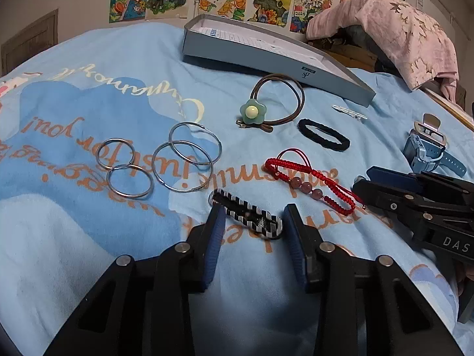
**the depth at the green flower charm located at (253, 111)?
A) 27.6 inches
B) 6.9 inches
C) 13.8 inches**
B

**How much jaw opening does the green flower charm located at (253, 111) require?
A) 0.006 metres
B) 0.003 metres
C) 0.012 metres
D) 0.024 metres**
D

